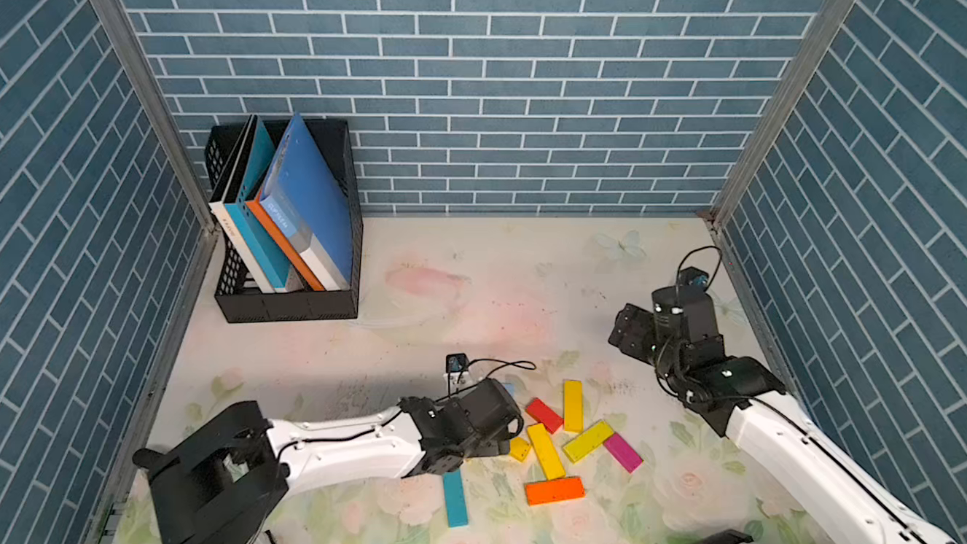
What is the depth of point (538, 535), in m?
0.814
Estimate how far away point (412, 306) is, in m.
1.089
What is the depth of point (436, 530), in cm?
81.5
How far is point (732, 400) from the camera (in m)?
0.551
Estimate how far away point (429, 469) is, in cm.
60.9
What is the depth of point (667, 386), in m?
0.617
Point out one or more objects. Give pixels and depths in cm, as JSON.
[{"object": "orange block", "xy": [543, 493], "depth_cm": 85.1}, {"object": "white black book", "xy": [252, 266], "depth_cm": 93.3}, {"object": "black mesh book basket", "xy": [243, 296], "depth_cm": 110.4}, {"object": "teal book", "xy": [260, 246], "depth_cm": 89.3}, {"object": "orange spine book", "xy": [296, 263], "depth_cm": 94.4}]
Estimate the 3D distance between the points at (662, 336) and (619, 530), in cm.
36.2
